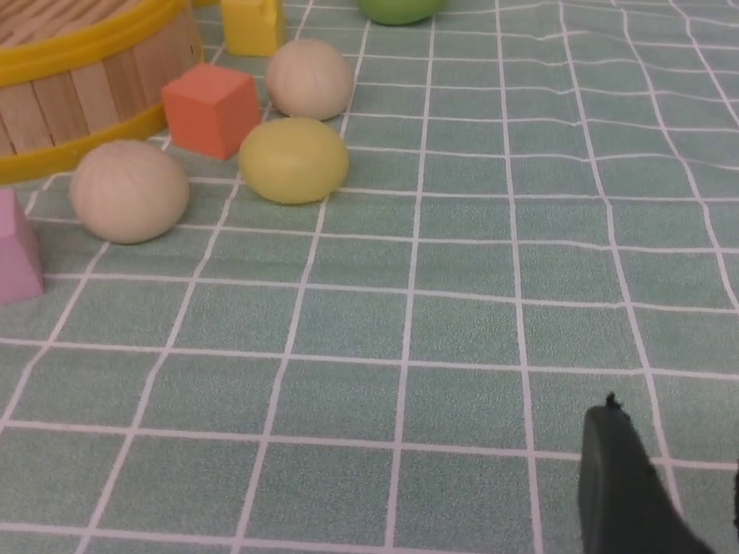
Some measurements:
(1) which is deeper the spot at (497, 111) or the spot at (301, 503)
Solution: the spot at (497, 111)
(2) How far is the spot at (301, 503) away from the spot at (294, 159)? A rough figure will do.
Solution: about 17 cm
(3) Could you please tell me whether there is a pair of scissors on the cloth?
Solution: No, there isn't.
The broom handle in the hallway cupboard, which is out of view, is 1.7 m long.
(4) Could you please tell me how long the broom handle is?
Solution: The broom handle is 1.7 m long.
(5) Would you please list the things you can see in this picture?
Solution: Checked cloth, slatted round container, coloured blocks, rounded objects, dark gripper
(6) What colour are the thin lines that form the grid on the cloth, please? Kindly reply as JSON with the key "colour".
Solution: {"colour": "white"}
(7) How far off is the spot at (294, 159) from whoever took this picture? A rough figure will do.
Solution: about 35 cm
